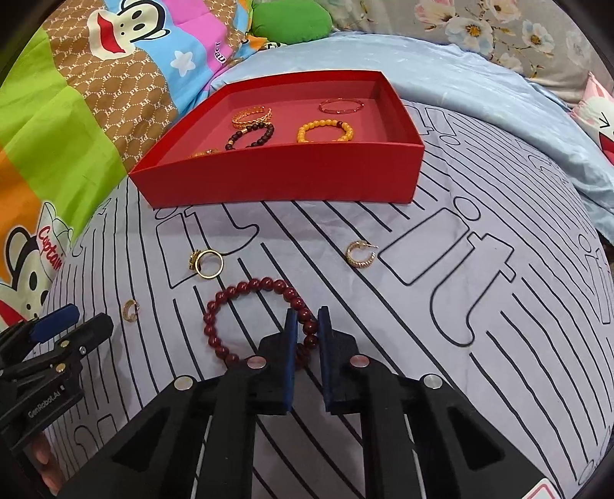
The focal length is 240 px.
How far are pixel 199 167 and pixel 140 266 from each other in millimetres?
96

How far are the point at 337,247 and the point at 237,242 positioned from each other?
70 mm

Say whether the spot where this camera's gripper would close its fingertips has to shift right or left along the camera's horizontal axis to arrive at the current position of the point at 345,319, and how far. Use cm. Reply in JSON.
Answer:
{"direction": "right", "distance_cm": 1.9}

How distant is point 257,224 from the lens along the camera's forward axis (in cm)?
16.9

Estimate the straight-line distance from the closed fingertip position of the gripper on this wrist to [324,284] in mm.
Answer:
24

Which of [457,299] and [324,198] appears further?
[324,198]

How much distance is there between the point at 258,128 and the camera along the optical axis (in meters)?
0.26

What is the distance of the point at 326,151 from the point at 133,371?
193 mm

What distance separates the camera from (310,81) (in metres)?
0.28

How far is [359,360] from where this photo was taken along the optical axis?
0.08 m

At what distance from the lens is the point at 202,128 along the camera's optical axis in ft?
0.85

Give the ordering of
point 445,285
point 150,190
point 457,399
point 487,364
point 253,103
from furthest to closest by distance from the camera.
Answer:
point 253,103 → point 150,190 → point 445,285 → point 487,364 → point 457,399

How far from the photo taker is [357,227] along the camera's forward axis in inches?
6.18

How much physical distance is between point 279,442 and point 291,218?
142 millimetres

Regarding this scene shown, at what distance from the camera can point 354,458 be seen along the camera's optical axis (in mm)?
84

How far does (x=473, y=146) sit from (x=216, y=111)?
0.35m

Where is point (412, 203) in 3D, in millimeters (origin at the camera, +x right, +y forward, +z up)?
(78, 164, 41)

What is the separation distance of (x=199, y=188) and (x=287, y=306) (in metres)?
0.12

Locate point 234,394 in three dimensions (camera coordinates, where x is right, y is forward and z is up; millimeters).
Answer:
(-22, 60, -41)

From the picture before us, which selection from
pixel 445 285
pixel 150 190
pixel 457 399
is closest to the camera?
pixel 457 399

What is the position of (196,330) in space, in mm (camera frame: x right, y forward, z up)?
(-69, 131, -44)

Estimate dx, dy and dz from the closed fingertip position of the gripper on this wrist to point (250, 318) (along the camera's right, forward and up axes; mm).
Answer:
(-34, 3, 2)

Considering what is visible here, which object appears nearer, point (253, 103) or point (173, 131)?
point (173, 131)

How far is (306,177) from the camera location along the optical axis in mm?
154

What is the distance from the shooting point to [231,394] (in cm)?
6.0

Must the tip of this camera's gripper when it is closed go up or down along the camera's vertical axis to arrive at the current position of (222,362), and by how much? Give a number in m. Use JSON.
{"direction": "down", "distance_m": 0.022}

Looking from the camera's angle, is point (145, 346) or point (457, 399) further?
point (145, 346)
